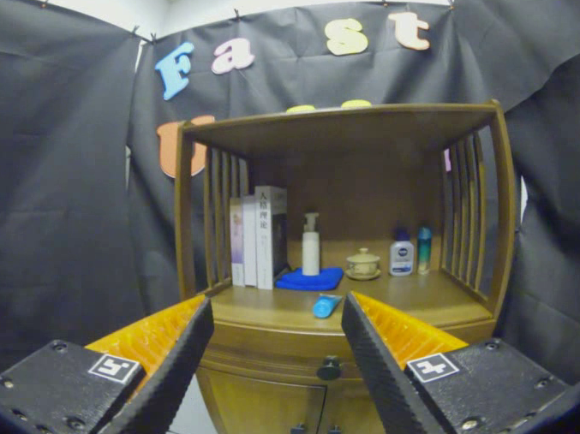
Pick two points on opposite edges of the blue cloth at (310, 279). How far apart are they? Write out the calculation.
Physical size ≈ 15.2 cm
Opposite edges: (276, 281), (341, 278)
Size in the image = sqrt((341 - 276)^2 + (281 - 278)^2) = 65 px
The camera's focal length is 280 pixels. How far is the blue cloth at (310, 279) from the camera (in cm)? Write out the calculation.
Depth = focal length * physical size / size in the image = 280 * 15.2 / 65 = 65.5 cm
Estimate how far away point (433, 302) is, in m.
0.42
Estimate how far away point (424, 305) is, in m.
0.42
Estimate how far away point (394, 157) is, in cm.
67.6
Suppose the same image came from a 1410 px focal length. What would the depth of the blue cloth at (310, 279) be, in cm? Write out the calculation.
Depth = focal length * physical size / size in the image = 1410 * 15.2 / 65 = 329.7 cm
